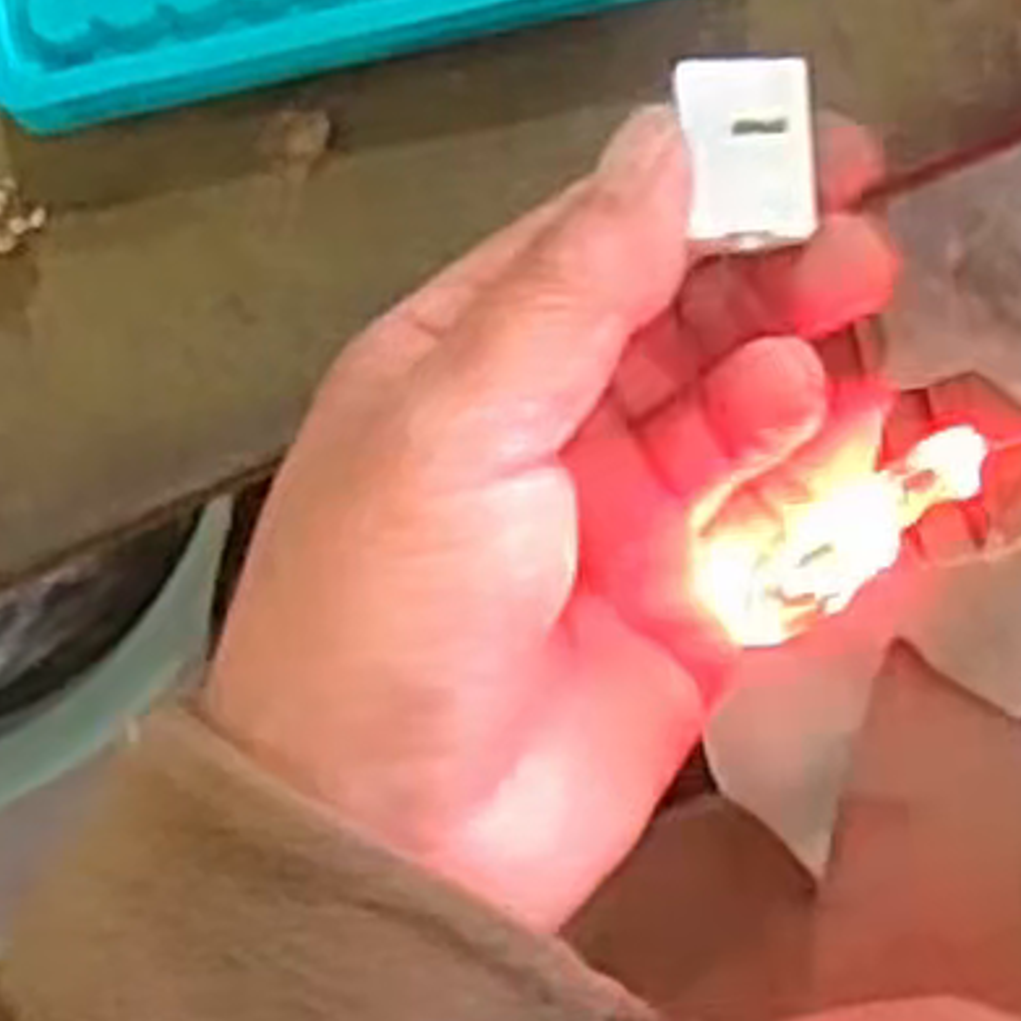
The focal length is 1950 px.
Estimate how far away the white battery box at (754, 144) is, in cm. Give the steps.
Edge pixels: (745, 57), (744, 254)
Actual span ≈ 2.9 cm
Span in pixels = √((745 − 744)² + (254 − 57)²) = 197 px
Distance from the camera = focal length × actual span / span in pixels = 1950 × 2.9 / 197 = 28.7 cm
